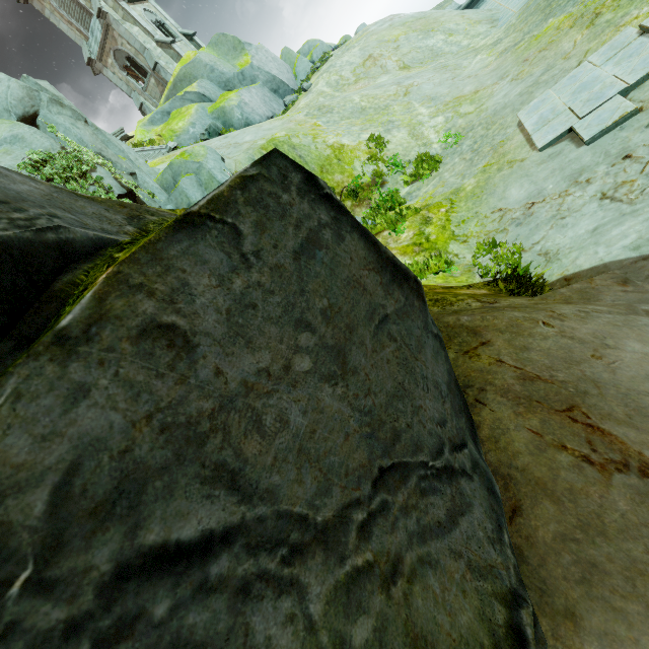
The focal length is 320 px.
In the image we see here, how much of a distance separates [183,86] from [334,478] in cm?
3112

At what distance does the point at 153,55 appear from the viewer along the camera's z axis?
90.5 feet

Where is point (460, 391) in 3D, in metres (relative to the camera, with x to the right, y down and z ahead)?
(0.97, 0.48, 2.31)

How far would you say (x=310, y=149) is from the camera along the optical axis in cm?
1268

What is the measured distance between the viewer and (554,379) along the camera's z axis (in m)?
2.38

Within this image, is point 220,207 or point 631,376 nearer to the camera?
point 220,207

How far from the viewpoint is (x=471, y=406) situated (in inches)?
92.4

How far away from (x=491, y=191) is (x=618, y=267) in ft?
13.5

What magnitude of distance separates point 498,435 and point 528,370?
606mm

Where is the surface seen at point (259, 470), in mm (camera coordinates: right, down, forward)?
(-187, 416, 927)

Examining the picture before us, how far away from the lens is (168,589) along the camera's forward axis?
74cm

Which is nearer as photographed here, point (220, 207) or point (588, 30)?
point (220, 207)

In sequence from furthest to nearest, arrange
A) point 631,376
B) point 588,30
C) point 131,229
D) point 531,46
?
point 531,46
point 588,30
point 631,376
point 131,229

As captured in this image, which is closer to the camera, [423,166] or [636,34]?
[636,34]

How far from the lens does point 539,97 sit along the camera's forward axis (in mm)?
8227

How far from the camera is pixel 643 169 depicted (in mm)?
5070

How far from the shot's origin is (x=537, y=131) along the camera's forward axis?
7.53 meters

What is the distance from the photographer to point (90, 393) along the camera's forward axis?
741mm

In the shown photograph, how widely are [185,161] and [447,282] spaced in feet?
38.3

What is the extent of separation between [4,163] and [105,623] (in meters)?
11.7

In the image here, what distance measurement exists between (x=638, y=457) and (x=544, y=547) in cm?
84

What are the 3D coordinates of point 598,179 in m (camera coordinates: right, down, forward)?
(4.76, -2.51, 5.63)

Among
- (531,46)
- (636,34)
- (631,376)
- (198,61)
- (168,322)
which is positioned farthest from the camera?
(198,61)
